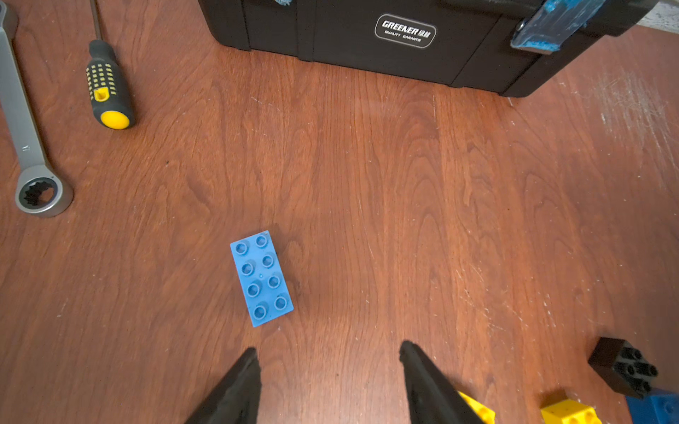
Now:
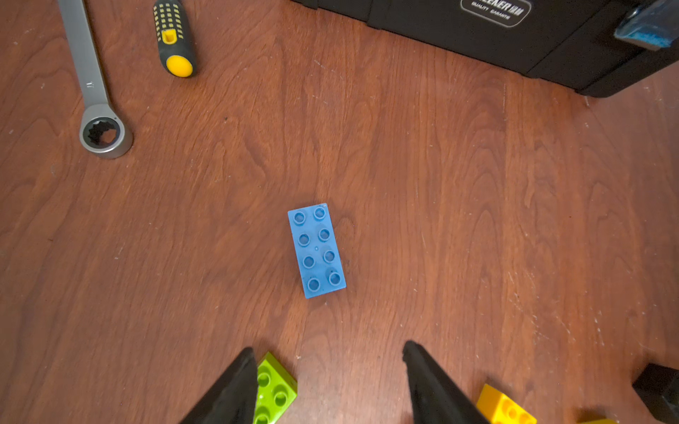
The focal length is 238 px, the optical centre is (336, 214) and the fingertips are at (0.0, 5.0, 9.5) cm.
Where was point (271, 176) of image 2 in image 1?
[215, 211]
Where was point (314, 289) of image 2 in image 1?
[260, 317]
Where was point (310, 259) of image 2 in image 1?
[254, 287]
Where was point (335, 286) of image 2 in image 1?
[281, 311]
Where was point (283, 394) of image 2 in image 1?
out of view
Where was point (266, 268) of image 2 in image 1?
[215, 302]
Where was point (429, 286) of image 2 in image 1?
[381, 295]
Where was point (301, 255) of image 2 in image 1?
[245, 285]
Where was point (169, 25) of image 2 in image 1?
[101, 83]
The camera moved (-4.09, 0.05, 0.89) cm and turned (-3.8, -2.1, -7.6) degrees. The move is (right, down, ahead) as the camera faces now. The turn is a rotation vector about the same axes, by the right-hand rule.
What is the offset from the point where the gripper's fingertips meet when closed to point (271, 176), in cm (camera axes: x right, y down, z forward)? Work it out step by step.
Same point in image 1: (215, 211)
Lens distortion: small
Without the rotation = (215, 211) rotated by (3.8, 2.1, 7.6) degrees = (228, 180)
Shift in x = 228 - 271 = -43 px
Pixels from centre = 228 - 336 = -108 px
Depth = (focal length * move right - pixels from centre * move ahead) / shift = (238 * (-4.09) - (-108) * 0.89) / (-43) = (-973.42 - (-96.12)) / (-43) = -877.3 / (-43) = 20.4 cm
Right of the camera ≈ -5.6 cm
Down from the camera ≈ -3.0 cm
Offset = (right, down, depth) - fingertips = (-5.6, -3.0, 20.4) - (0.0, 5.0, 9.5) = (-5.6, -8.0, 10.9) cm
Would closing now pinch that exact spot? no
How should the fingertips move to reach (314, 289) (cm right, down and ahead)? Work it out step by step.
Same point in image 1: (260, 317)
Lens distortion: small
Without the rotation = (260, 317) rotated by (3.8, 2.1, 7.6) degrees = (260, 288)
Shift in x = 260 - 314 = -54 px
Pixels from centre = 260 - 336 = -76 px
Depth = (focal length * move right - pixels from centre * move ahead) / shift = (238 * (-4.09) - (-76) * 0.89) / (-54) = (-973.42 - (-67.64)) / (-54) = -905.78 / (-54) = 16.8 cm
Right of the camera ≈ -1.5 cm
Down from the camera ≈ 5.0 cm
Offset = (right, down, depth) - fingertips = (-1.5, 5.0, 16.8) - (0.0, 5.0, 9.5) = (-1.5, 0.0, 7.3) cm
Would closing now pinch that exact spot? no
